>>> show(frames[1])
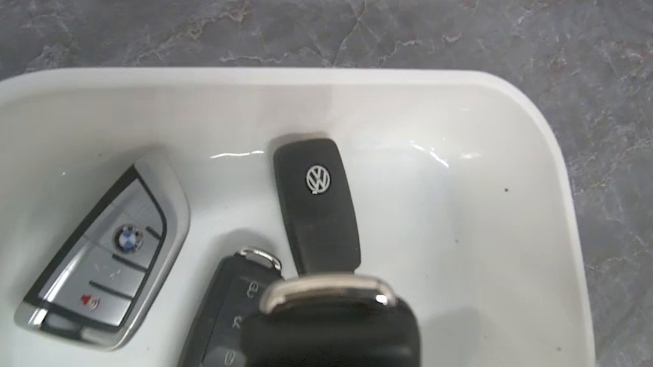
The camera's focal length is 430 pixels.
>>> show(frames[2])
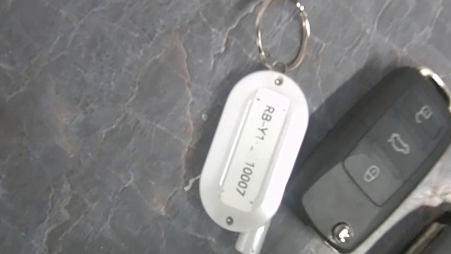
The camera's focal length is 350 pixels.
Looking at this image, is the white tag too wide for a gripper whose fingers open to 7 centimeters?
no

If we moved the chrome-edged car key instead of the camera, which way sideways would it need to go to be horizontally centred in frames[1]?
right

